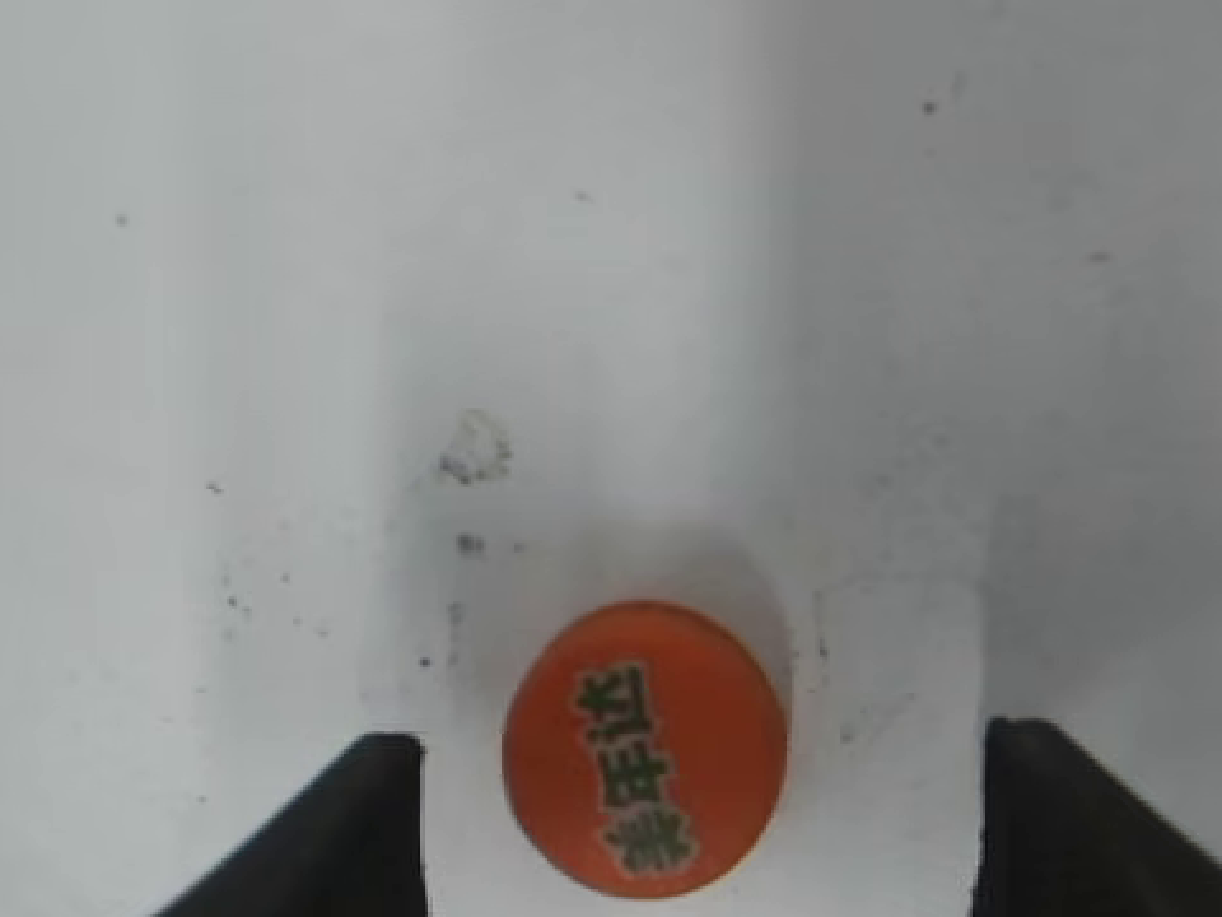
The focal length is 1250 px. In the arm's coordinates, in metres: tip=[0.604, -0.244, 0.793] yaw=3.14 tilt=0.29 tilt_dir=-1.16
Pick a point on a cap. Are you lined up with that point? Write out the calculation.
Cap: at (647, 742)
Spot straight below the gripper: (707, 814)
Gap right in the image ≈ -0.006 m
Gap up in the image ≈ 0.008 m
Image right, in the arm's axes = (cos(yaw), sin(yaw)) = (cos(3.14), sin(3.14)) = (-1.000, 0.002)
Image up, in the arm's axes = (-sin(yaw), cos(yaw)) = (-0.002, -1.000)
Move = gap right · image right + gap up · image up = -0.006 · (-1.000, 0.002) + 0.008 · (-0.002, -1.000) = (0.006, -0.008) m
Goal = tip + move = (0.604, -0.244) + (0.006, -0.008) = (0.610, -0.252) m
Length of the move = √(0.006² + (-0.008)²) = 0.010 m
Lined up (within 0.02 m)? 0.010 < 0.02, so yes
